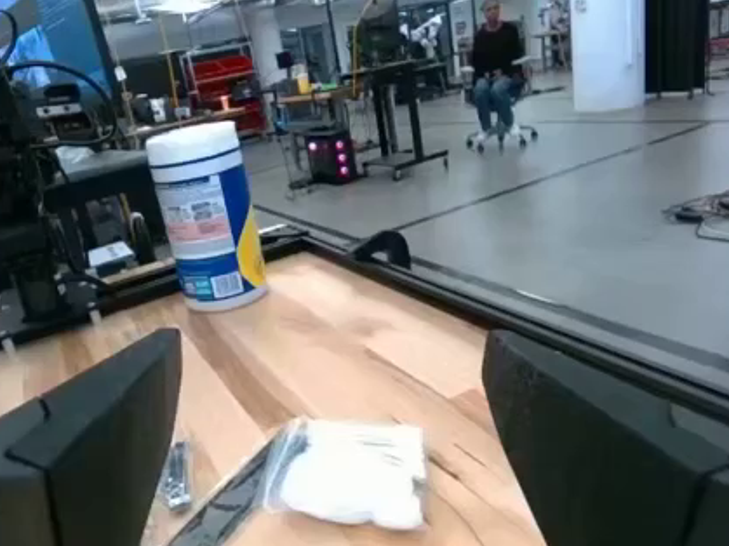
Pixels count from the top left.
Seen by the camera, which item is not farther left, the white sachet at (359, 473) or the dark stick at (228, 506)? The white sachet.
To wedge a folded napkin into the gap between the dark stick at (228, 506) and the white sachet at (359, 473), which side of the dark stick at (228, 506) should it go against, from the camera's view: left or right? Right.
